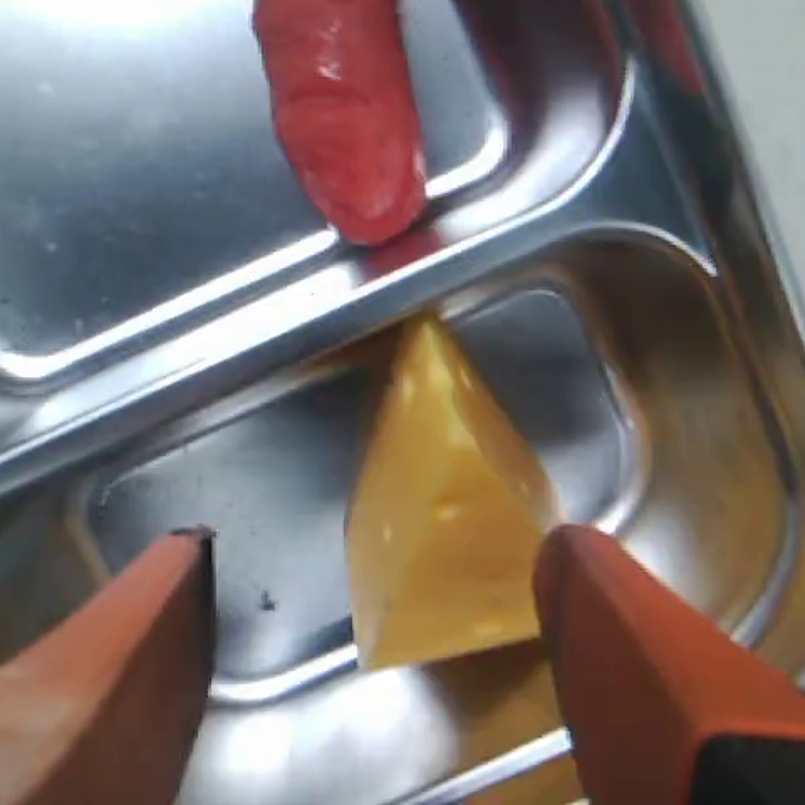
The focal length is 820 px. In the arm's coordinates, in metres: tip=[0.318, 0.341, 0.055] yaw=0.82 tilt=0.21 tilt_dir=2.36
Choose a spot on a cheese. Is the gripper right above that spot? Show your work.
Cheese: pixel (443, 505)
Where the gripper would land: (385, 537)
Error right in the image ~ 0.009 m
Error up in the image ~ 0.007 m
Image right, in the arm's axes = (cos(yaw), sin(yaw)) = (cos(0.82), sin(0.82)) = (0.682, 0.731)
Image up, in the arm's axes = (-sin(yaw), cos(yaw)) = (-0.731, 0.682)
Move = error right * image right + error up * image up = 0.009 * (0.682, 0.731) + 0.007 * (-0.731, 0.682) = (0.001, 0.011) m
Target = tip + move = (0.318, 0.341) + (0.001, 0.011) = (0.319, 0.352) m
Distance to move = sqrt(0.001**2 + 0.011**2) = 0.011 m
Lined up (within 0.02 m)? 0.011 < 0.02, so yes
